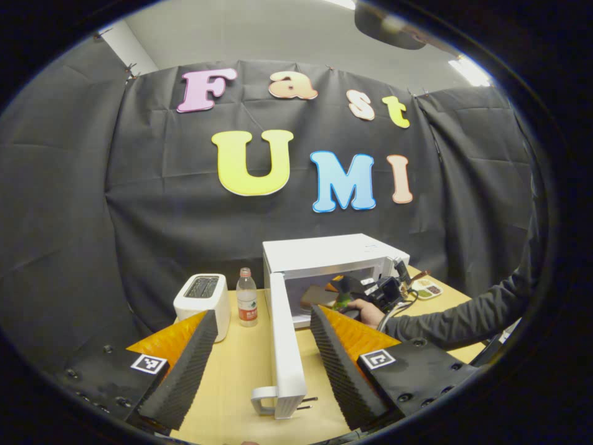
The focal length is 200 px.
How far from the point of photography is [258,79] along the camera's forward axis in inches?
29.00

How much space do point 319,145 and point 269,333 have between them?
90.0 cm

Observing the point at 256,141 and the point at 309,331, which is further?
the point at 256,141

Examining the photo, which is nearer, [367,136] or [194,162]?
[194,162]

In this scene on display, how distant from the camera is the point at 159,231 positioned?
0.661m

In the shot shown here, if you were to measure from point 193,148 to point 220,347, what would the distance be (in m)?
0.847

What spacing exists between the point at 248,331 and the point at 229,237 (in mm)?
429

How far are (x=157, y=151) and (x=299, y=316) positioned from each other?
92.3cm

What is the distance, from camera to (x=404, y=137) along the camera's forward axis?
1022mm

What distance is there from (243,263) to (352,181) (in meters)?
0.675

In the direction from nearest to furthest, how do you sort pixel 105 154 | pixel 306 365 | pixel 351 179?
pixel 306 365 → pixel 105 154 → pixel 351 179

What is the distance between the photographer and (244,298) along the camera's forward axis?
541 millimetres

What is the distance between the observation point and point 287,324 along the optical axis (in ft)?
0.904

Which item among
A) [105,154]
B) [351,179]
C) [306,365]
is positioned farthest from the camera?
[351,179]

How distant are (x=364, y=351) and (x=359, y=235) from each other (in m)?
0.756

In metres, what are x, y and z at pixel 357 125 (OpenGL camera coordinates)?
(0.354, 0.589, -0.917)

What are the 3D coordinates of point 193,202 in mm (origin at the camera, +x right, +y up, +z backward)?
(-404, 94, -703)

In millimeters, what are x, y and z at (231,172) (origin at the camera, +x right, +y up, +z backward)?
(-256, 236, -747)

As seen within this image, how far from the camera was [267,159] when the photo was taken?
2.628 ft

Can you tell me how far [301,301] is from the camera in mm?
634

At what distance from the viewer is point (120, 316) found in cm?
50.4

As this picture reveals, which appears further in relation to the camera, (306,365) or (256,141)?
(256,141)

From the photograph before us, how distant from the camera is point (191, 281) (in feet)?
1.779
